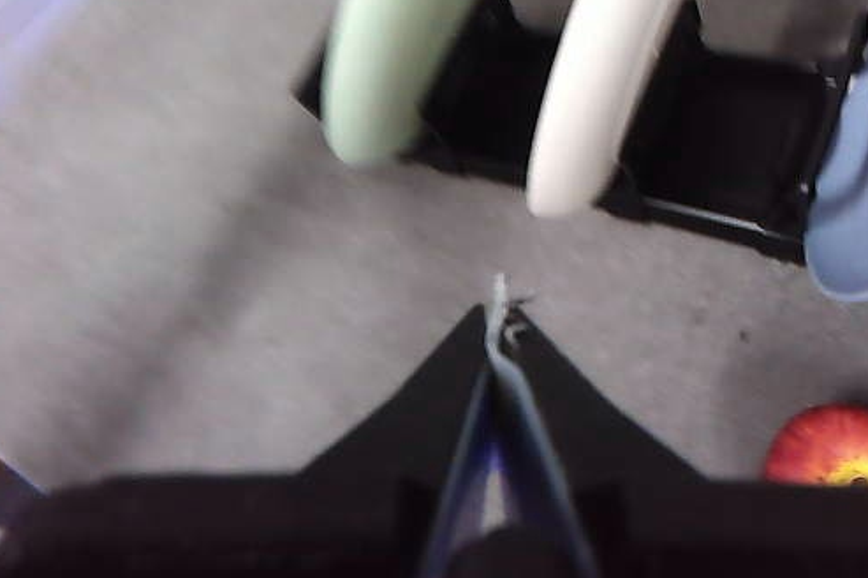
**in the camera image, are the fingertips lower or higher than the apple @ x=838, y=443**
The fingertips are higher in the camera image.

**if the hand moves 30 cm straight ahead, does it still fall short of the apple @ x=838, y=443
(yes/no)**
no

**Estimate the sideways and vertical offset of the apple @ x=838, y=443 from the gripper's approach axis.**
You'd move 137 mm right and 144 mm down.

